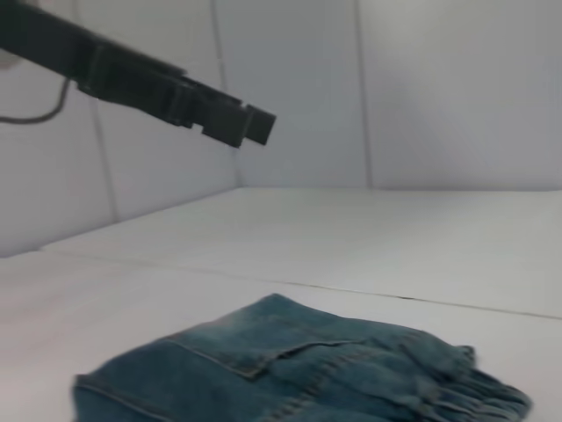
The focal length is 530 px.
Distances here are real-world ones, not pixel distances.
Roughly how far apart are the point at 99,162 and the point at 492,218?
70.8 cm

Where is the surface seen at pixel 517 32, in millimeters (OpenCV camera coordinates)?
(395, -309, 920)

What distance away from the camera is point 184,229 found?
96.4 centimetres

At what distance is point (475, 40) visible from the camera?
3.146ft

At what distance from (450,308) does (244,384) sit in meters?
0.275

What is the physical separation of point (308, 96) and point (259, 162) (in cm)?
21.2

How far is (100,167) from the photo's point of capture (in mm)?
1020

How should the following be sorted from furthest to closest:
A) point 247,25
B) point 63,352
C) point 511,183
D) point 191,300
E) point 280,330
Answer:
point 247,25, point 511,183, point 191,300, point 63,352, point 280,330

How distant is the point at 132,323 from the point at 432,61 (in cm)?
74.5

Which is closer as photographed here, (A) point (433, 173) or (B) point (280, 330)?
(B) point (280, 330)

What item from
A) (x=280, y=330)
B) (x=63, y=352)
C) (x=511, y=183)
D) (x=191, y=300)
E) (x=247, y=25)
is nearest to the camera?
(x=280, y=330)

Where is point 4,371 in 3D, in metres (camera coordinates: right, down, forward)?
(-0.249, 0.140, 0.474)

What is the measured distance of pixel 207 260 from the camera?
29.98 inches

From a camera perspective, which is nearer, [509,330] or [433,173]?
[509,330]

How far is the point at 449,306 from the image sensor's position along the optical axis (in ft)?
1.699

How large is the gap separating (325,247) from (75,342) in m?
0.369

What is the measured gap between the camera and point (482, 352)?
0.421 meters

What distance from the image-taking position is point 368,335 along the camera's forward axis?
377mm

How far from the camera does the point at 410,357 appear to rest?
0.331 meters

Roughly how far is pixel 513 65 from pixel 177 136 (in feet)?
2.231

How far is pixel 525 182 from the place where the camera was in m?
0.984

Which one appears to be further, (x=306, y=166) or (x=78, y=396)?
(x=306, y=166)

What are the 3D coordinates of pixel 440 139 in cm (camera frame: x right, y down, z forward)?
(30.0, -14.3, 104.4)
